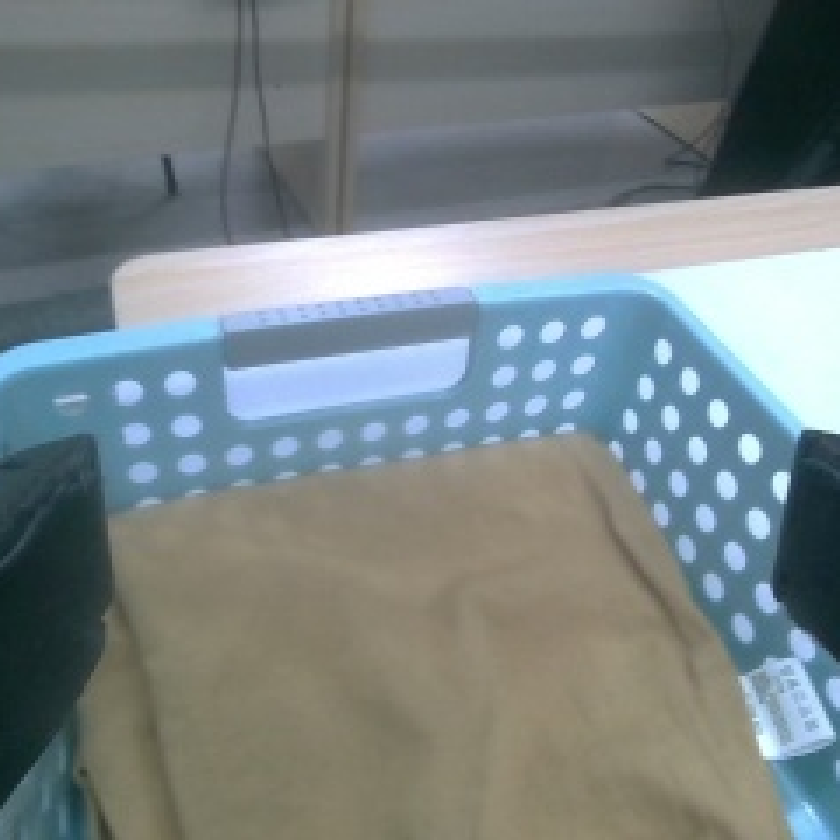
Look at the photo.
Does hugging the left side of the frame give more or less clearance from the light blue perforated basket at (260, 397) than hugging the right side?
less
If you ran np.flipud on the photo, which side would the light blue perforated basket at (260, 397) appear on, left or right?
left
Panning which way, right or left, would be sensible if you want the small white label at (792, 726) centred in the shot?
right
